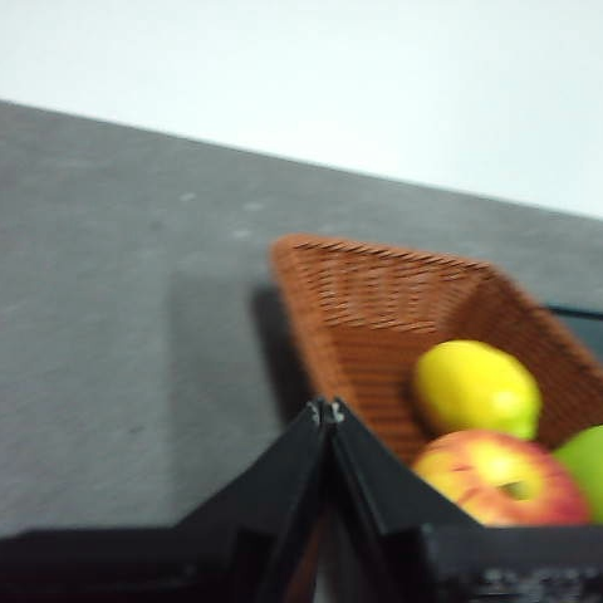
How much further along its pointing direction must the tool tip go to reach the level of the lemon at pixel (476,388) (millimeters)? 155
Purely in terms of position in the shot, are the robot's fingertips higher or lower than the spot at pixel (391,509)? higher
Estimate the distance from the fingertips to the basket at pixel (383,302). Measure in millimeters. 302
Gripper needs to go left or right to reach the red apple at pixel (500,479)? right
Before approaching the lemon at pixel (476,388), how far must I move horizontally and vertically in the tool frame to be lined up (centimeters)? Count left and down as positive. -8, 8
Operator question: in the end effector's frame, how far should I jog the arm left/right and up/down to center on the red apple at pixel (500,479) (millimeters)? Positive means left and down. -67, 69
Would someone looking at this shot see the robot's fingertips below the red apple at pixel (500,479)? no
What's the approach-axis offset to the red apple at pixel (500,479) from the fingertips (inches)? 3
